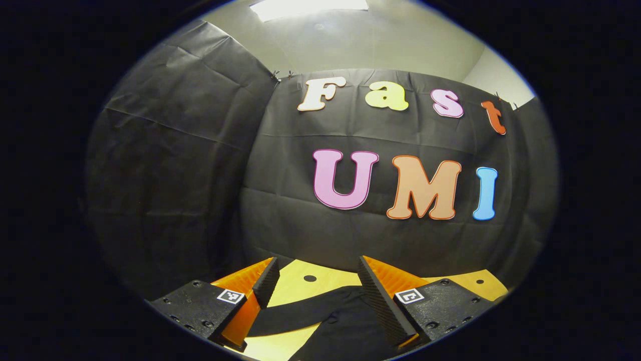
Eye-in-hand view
Question: Is the gap between the camera and the point at <377, 254> smaller than 80 cm?
Answer: yes

Question: The point at <236, 212> and the point at <422, 247>: which of them is farther from the lens?
Answer: point at <236, 212>

Question: Report the point-to-point distance between the point at <349, 237> and the point at <236, 212>. (in cm) Roughly is fine. Leave out the unit.
Answer: 62

Question: please estimate depth for the point at <339, 166>
(in cm) Roughly is fine. Leave out the unit.
Answer: 74

Question: depth from camera for the point at <423, 82>
(in cm) Roughly is fine. Leave out the unit.
Answer: 64

